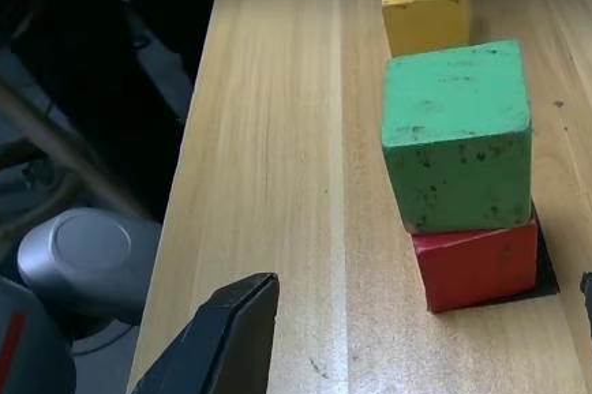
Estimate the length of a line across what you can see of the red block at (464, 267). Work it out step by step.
Real span ≈ 4.0 cm
Endpoints: (421, 276), (537, 252)
Apparent span = √((537 - 421)² + (276 - 252)²) = 118 px
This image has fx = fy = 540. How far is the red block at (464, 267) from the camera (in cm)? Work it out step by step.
Depth = focal length · real span / apparent span = 540 · 4.0 / 118 = 18.3 cm
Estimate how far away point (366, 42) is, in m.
0.31
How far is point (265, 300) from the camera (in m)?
0.12
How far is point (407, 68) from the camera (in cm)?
16.0
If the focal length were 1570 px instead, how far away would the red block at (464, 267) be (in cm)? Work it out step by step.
Depth = focal length · real span / apparent span = 1570 · 4.0 / 118 = 53.2 cm
